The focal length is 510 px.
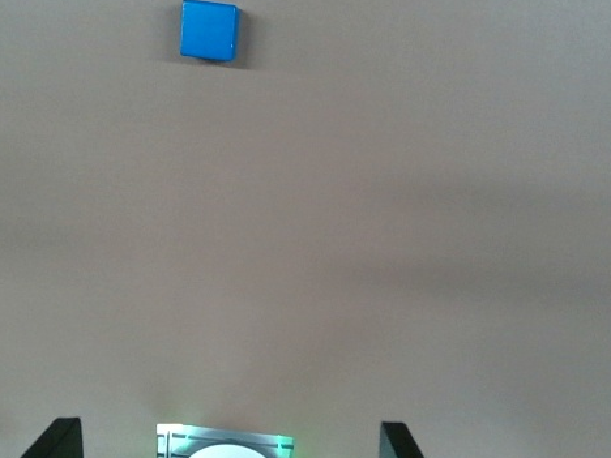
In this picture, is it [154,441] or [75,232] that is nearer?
[75,232]

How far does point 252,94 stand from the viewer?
54.2cm

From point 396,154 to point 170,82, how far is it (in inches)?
10.13

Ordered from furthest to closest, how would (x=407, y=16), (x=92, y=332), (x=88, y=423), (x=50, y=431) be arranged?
(x=88, y=423), (x=92, y=332), (x=407, y=16), (x=50, y=431)

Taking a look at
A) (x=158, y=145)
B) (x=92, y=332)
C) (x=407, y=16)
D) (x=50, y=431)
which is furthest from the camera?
(x=92, y=332)

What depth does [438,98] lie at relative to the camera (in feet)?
1.813

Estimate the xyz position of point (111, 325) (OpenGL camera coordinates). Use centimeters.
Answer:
(-25.1, -12.5, -63.4)

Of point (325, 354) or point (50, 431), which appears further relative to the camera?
point (325, 354)

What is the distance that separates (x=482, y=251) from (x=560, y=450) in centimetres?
35.2

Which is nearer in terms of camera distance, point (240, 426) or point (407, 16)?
point (407, 16)

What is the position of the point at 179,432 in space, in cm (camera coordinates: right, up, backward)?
(-18.0, -29.2, -70.0)

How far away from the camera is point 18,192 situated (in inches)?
22.31

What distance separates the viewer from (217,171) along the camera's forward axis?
22.44 inches

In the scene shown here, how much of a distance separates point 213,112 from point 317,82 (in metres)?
0.116

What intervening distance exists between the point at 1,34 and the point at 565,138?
0.612 m

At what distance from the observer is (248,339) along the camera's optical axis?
650 millimetres

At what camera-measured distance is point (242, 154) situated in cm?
56.5

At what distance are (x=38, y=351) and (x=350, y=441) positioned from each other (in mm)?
450

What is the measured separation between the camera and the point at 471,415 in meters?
0.708

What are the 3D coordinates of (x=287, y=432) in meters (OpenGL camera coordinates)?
(-0.025, -0.290, -0.707)

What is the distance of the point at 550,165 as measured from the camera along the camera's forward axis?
58.4cm

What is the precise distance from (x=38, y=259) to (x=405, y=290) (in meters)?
0.454

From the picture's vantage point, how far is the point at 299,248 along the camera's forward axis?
60.7 cm
